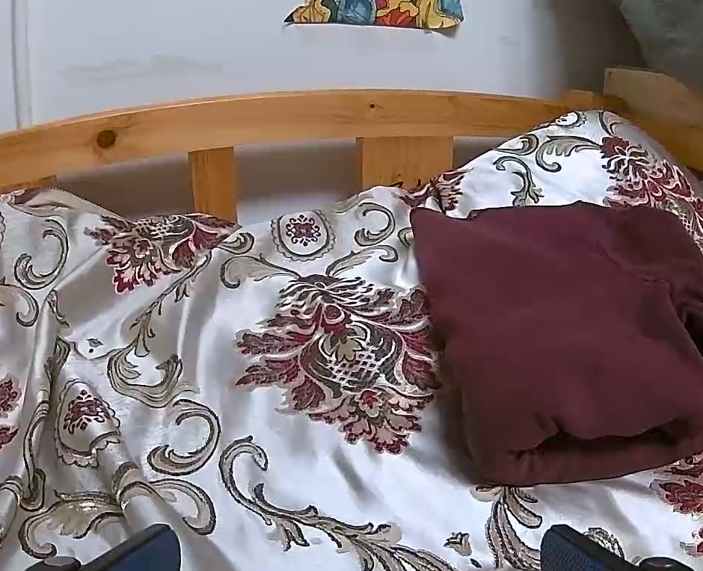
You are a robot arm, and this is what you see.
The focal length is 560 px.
Q: farther from camera: the spot at [653, 331] than the spot at [547, 62]?
A: No.
Q: Between the spot at [481, 433] and the spot at [93, 129], how much farther out is the latter? Reply in plain English.
A: Approximately 217mm.
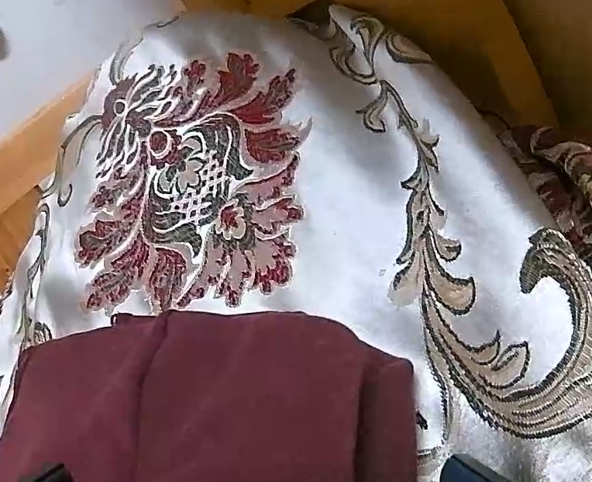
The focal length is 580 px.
Q: farther from camera: the spot at [486, 291] than the spot at [17, 149]?
A: No.
